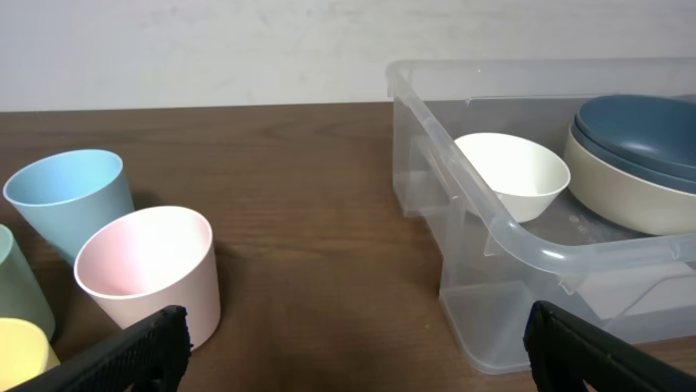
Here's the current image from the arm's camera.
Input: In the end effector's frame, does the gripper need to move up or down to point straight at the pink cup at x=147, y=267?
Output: down
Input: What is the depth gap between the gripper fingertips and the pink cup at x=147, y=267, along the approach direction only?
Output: 13 centimeters
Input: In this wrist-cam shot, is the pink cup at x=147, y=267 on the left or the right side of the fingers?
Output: left
